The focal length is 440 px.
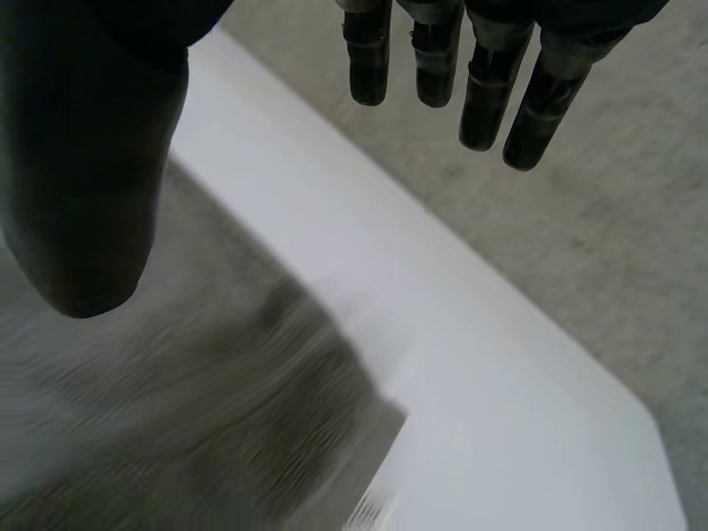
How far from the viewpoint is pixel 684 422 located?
1.977ft

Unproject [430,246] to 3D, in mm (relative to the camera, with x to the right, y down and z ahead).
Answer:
(109, -21, 587)

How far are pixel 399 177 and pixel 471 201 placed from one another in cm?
12.0

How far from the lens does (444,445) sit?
0.32 metres

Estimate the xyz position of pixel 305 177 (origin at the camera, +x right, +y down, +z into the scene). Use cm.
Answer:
(-5.3, -10.1, 52.0)

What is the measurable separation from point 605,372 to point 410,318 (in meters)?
0.38

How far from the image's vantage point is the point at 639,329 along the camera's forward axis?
599 millimetres

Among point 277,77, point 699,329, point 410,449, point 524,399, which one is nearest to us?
point 410,449

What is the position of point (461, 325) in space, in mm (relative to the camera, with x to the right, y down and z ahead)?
(120, 69, 469)

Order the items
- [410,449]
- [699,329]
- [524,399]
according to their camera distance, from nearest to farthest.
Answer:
[410,449]
[524,399]
[699,329]

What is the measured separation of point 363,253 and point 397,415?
193 millimetres

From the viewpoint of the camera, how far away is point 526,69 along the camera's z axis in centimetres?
58.2

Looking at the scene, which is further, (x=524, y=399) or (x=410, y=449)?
(x=524, y=399)

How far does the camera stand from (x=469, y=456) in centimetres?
32.6

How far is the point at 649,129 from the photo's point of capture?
0.54 metres

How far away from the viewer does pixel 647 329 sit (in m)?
0.59

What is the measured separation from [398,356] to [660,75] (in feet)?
1.57

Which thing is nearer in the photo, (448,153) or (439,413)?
(439,413)

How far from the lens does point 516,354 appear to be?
49.0 cm

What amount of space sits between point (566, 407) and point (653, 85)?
1.317 ft

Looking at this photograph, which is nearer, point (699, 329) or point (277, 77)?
point (699, 329)

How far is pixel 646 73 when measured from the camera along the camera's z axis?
0.53m

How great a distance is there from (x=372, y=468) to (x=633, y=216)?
1.657 feet
